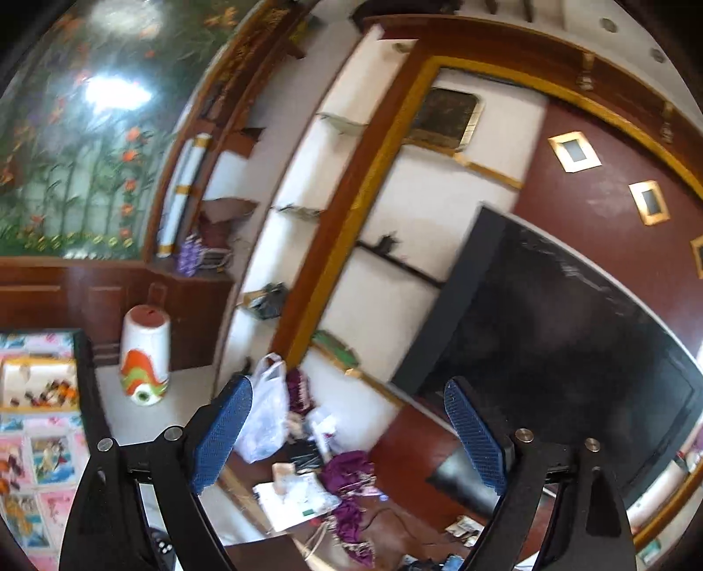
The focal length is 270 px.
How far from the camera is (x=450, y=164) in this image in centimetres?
87.7

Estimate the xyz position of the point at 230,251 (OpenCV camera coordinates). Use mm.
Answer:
(-766, -336, 1635)

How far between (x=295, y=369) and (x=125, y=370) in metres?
0.993

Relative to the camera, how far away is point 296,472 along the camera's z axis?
939 millimetres

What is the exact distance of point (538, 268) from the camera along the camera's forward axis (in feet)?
2.091

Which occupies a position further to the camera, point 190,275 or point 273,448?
point 190,275

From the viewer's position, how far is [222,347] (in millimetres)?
1349

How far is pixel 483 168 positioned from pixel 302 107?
4.086 feet

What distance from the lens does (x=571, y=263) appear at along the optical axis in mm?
575

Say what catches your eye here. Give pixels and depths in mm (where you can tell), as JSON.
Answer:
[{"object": "colourful cartoon cloth", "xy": [52, 457]}, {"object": "TV", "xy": [571, 351], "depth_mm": 563}, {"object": "white tray", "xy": [17, 382]}]

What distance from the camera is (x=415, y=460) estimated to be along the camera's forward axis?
913mm

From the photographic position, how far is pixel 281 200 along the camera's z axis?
1.112 meters

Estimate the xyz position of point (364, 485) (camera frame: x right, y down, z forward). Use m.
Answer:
(0.075, 0.786, 0.973)

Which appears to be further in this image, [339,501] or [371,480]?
[371,480]

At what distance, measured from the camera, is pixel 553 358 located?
596 millimetres

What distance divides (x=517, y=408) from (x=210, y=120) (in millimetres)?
2039

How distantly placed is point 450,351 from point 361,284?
476 mm

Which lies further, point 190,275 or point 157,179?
point 190,275
